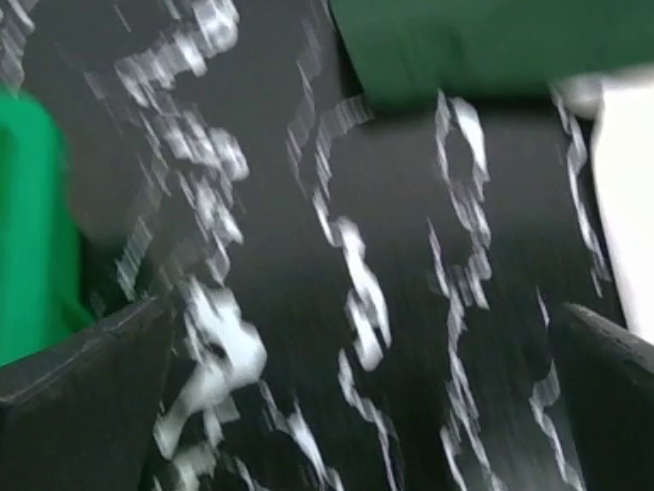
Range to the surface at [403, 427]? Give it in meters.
About 0.225 metres
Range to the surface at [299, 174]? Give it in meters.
About 0.269 metres
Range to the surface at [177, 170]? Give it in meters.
About 0.272 metres
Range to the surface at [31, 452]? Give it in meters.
About 0.092 metres
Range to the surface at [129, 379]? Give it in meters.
About 0.127 metres
